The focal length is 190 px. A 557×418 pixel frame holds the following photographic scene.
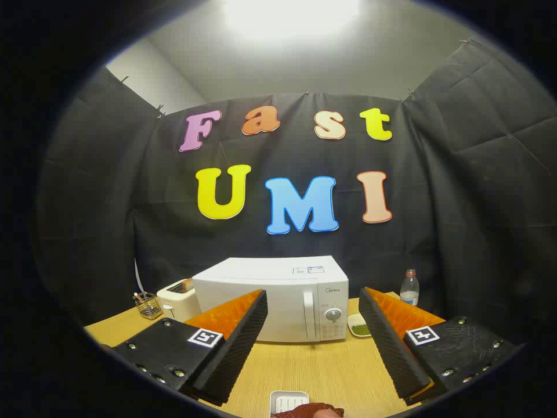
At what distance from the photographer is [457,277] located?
48.3 centimetres

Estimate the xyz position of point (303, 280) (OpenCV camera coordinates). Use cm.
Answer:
(5.1, 18.4, 40.0)

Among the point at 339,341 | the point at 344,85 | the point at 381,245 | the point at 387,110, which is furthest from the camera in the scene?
the point at 344,85

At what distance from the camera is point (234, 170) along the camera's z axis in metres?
0.965

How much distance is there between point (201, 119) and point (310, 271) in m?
1.193

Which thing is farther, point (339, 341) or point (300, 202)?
point (300, 202)

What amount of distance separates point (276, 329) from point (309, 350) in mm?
113

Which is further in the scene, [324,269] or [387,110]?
[387,110]

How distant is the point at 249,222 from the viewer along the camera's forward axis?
911 millimetres

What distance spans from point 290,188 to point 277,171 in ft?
0.401

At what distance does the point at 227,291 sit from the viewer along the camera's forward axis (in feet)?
1.371

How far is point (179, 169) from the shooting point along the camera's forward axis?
3.267 feet

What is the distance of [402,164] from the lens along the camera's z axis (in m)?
0.810

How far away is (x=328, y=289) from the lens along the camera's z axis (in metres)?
0.371

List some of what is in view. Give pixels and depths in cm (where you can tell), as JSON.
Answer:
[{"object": "wooden table", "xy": [310, 366]}, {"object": "microwave", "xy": [272, 298], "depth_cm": 39.6}, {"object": "small white tray", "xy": [287, 399]}, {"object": "food", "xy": [310, 411]}]

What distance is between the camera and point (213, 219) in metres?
0.935

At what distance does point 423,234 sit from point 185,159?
1376 millimetres

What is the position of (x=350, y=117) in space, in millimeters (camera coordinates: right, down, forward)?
(386, -620, 930)
